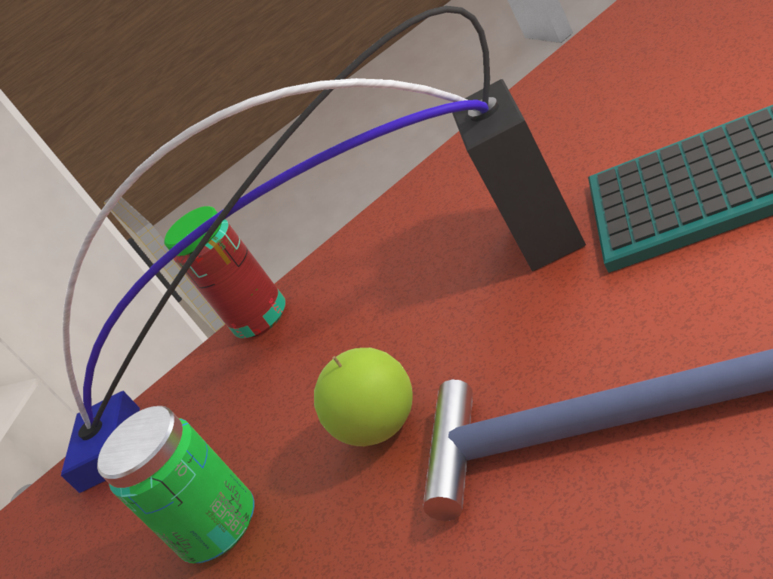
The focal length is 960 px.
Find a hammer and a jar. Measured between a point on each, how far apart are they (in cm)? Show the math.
Hammer: pixel (571, 419), depth ≈ 64.5 cm
Jar: pixel (176, 484), depth ≈ 70.2 cm
Gap in the image plane ≈ 28.4 cm
Depth gap = 70.2 − 64.5 = 5.7 cm
Straight-line distance = √(gap in the image plane² + depth gap²) = √(28.4² + 5.7²) = 29.0 cm
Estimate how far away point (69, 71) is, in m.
3.503
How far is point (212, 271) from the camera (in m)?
0.913
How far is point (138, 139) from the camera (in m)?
3.697
